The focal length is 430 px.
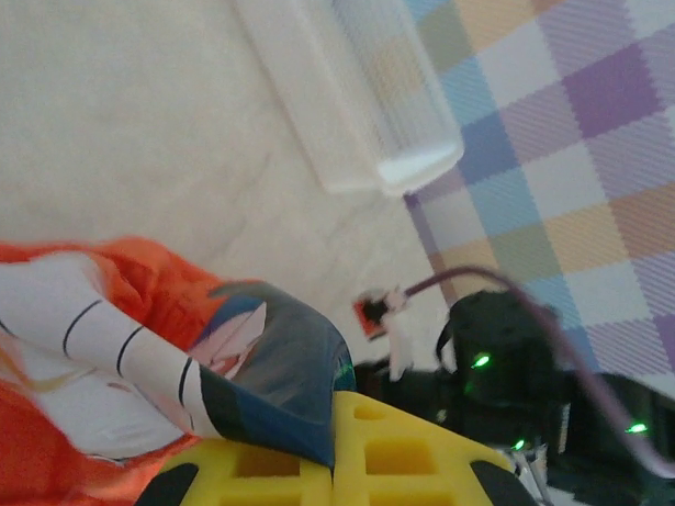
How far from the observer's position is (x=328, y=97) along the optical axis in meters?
0.451

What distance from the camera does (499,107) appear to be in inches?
24.63

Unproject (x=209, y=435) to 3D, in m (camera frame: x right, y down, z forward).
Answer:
(-0.021, 0.030, 0.069)

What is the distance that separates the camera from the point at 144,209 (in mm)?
372

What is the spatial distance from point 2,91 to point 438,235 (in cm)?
61.1

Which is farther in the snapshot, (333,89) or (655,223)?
(655,223)

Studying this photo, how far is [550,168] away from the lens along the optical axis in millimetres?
614

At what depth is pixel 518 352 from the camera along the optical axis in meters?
0.274

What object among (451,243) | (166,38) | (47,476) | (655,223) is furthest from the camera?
(451,243)

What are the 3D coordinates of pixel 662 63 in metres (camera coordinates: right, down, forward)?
(0.384, -0.224, 0.512)

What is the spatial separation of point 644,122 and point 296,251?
18.10 inches

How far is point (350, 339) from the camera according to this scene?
0.518m

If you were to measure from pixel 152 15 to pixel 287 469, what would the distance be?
48.6 centimetres

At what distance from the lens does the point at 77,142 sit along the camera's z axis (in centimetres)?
34.4

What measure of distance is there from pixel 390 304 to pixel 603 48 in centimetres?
44.6

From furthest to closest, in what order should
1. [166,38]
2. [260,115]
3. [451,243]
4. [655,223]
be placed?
1. [451,243]
2. [655,223]
3. [260,115]
4. [166,38]

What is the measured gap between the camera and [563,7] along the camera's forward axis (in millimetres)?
547

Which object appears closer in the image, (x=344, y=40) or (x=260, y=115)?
(x=260, y=115)

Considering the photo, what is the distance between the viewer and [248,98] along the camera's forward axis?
0.496 meters

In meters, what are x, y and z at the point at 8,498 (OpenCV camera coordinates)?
(-0.201, 0.150, 0.257)

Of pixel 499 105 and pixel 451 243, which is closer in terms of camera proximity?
pixel 499 105

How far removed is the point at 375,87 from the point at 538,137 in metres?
0.252

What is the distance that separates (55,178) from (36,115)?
0.052 m
